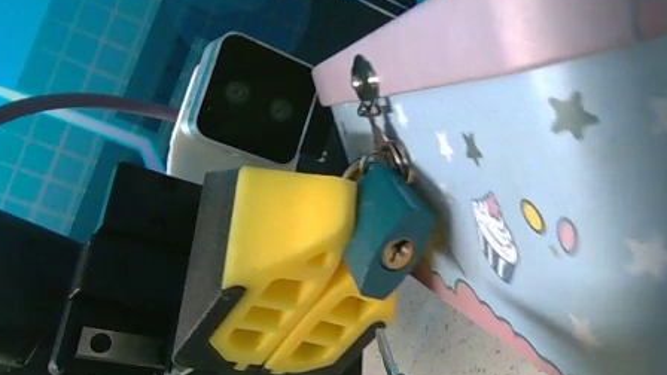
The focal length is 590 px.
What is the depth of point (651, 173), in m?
0.072
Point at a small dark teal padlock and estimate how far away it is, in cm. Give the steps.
Pixel: (386, 225)
Endpoints: (377, 298), (401, 174)
Span in pixels = √((401 - 377)² + (298 - 174)²) = 126 px
Physical span ≈ 3.0 cm
Depth = focal length · physical span / span in pixels = 590 · 3.0 / 126 = 14.0 cm
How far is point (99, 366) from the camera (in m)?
0.178
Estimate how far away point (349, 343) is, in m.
0.173
